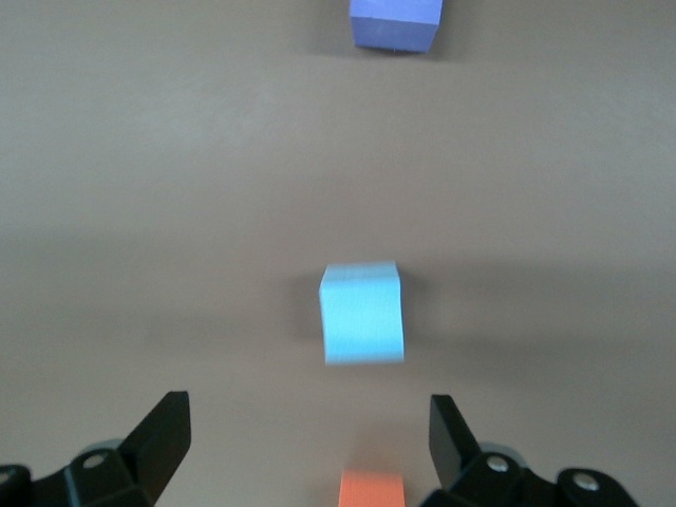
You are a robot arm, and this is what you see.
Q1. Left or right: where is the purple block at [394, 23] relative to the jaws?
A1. right

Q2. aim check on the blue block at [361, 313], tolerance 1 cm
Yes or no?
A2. no

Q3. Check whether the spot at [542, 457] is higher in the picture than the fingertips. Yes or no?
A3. no

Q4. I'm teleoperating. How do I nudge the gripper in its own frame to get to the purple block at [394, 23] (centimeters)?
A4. 4.8 cm right, 20.1 cm up, 13.1 cm forward

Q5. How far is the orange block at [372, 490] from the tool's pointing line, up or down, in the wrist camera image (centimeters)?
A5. 18.4 cm down

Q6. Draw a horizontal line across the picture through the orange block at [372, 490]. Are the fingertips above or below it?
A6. above

